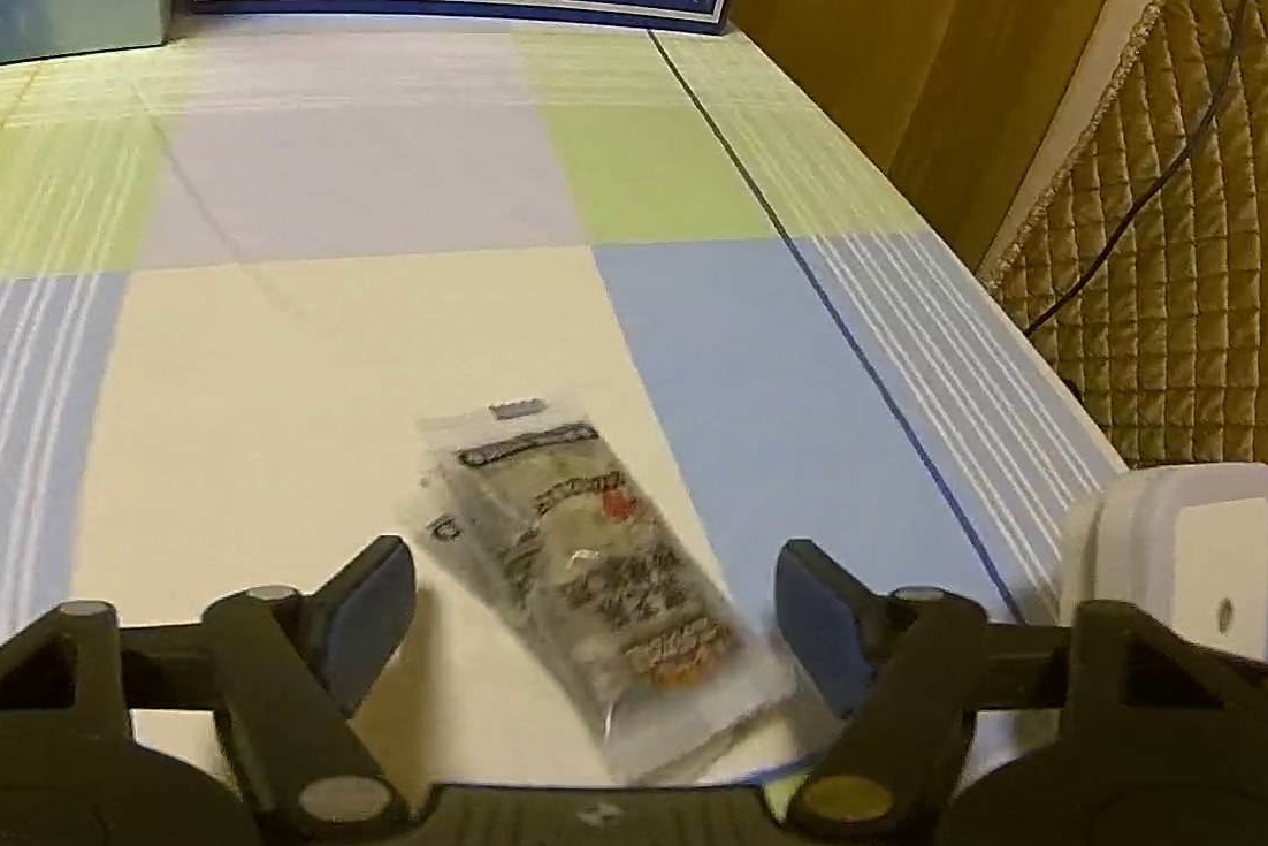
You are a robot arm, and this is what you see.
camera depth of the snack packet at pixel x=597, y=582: 16 cm
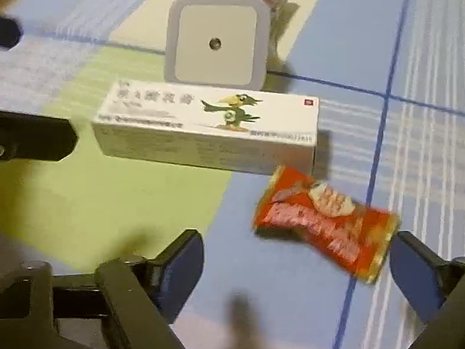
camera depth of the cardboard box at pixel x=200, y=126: 23 cm
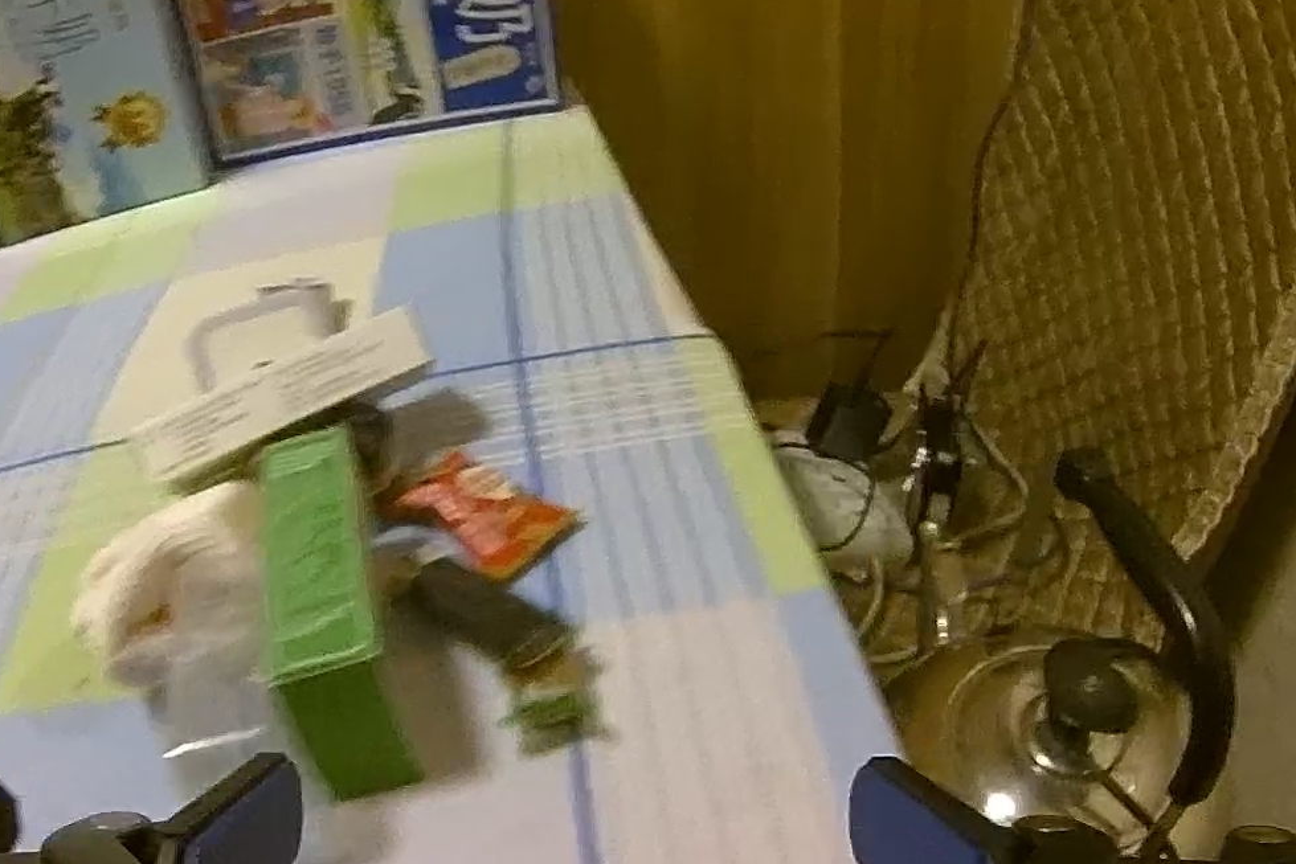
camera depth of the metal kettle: 41 cm
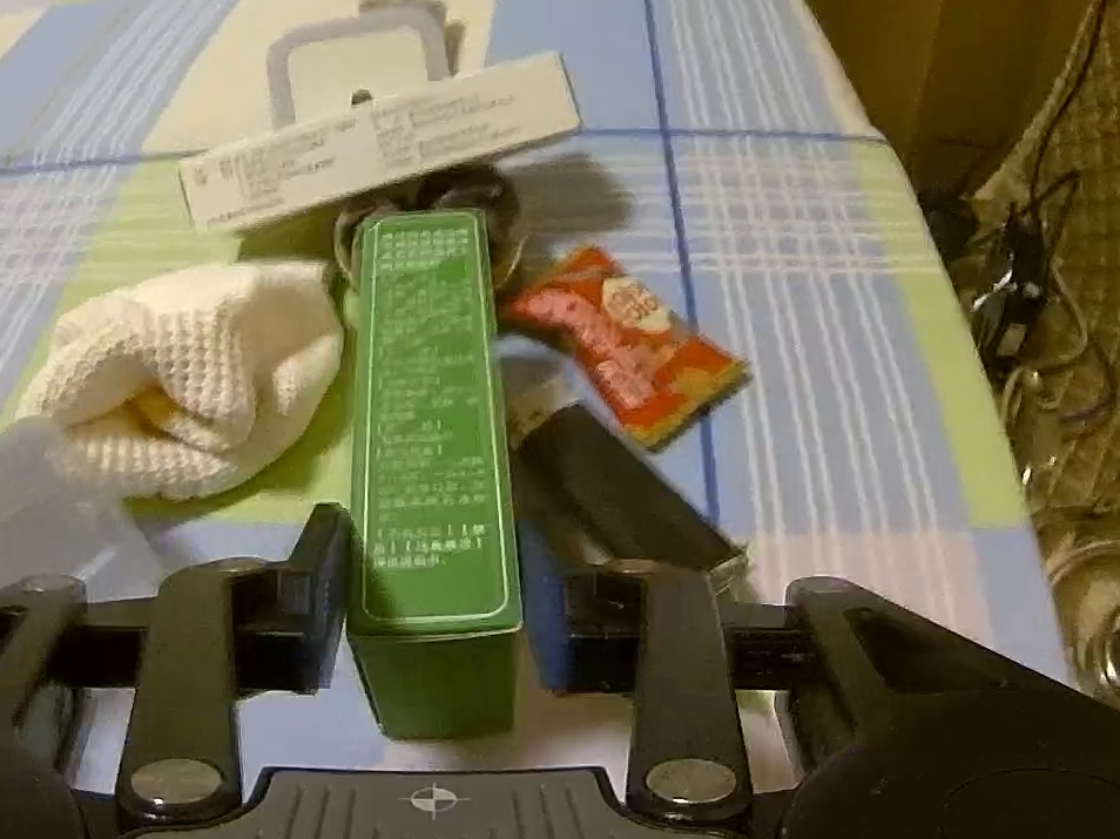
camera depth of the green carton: 14 cm
